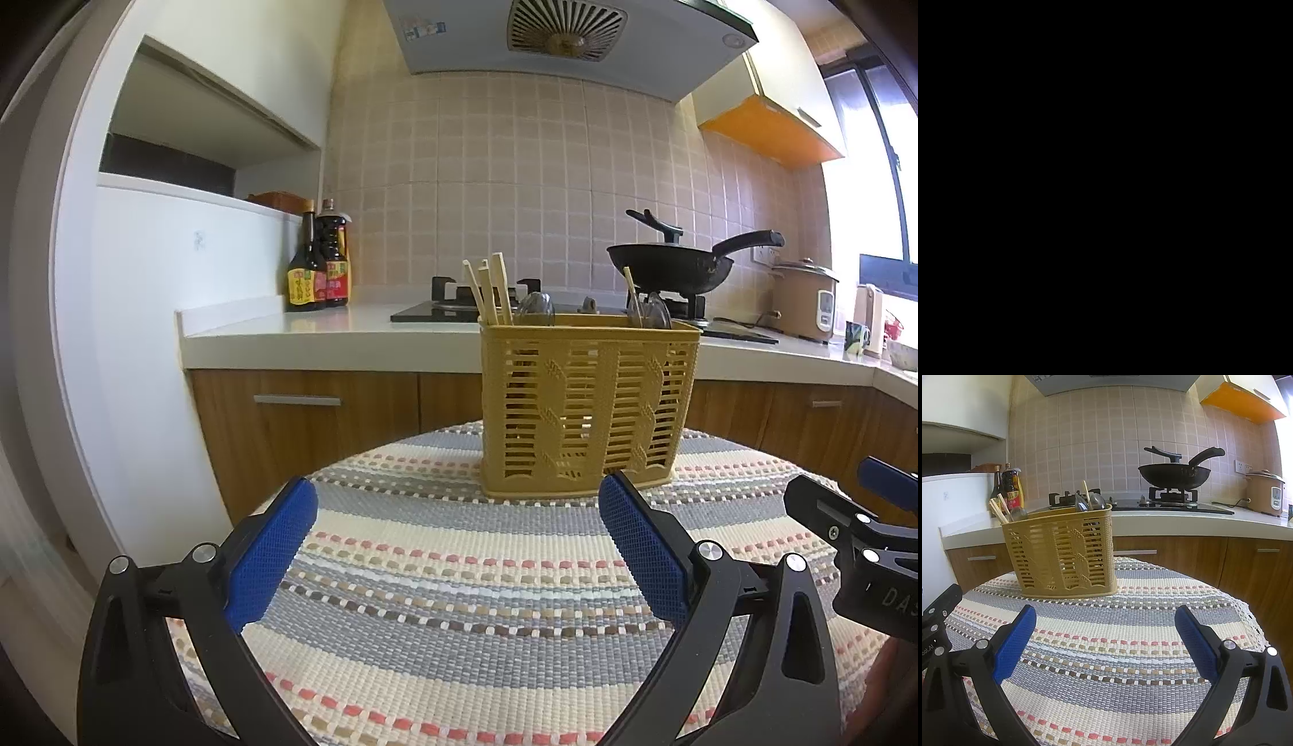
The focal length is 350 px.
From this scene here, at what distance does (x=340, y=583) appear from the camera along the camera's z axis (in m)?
0.196

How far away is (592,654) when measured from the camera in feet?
0.456

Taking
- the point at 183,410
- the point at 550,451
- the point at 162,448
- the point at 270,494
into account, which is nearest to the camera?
the point at 550,451

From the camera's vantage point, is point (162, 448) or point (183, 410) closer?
point (162, 448)

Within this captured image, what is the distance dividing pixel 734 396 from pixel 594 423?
374 millimetres

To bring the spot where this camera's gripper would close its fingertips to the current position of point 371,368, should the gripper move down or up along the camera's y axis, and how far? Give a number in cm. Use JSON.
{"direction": "up", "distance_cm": 4.9}

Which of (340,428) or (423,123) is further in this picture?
(423,123)

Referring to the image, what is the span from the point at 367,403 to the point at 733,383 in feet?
1.805

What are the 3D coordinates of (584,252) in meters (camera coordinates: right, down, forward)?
(0.366, -0.370, 0.939)

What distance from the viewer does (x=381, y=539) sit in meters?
0.241

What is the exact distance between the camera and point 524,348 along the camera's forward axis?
24.8cm

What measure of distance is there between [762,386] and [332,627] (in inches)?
25.48

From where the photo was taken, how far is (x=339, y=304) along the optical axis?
872mm

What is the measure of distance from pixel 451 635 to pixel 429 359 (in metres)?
0.313

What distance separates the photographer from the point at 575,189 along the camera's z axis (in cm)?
88.6

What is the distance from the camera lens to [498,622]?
0.558 ft

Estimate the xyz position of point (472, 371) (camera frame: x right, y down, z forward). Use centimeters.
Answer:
(1.6, -1.0, 42.6)

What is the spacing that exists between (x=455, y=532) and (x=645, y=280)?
2.201ft

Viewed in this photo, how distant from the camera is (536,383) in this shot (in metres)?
0.257

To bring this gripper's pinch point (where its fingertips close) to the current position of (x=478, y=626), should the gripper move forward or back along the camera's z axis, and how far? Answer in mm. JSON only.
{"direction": "forward", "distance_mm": 37}

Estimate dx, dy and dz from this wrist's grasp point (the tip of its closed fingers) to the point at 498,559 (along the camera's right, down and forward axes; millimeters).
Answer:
(27, 88, 90)

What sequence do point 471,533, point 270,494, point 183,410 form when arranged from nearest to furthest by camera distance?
point 471,533 < point 183,410 < point 270,494

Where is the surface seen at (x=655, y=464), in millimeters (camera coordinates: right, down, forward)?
(177, 76, 280)

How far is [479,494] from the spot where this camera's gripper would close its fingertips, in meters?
0.178

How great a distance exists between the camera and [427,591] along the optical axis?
19.4cm

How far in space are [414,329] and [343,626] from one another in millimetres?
347

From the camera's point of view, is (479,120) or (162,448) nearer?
(162,448)
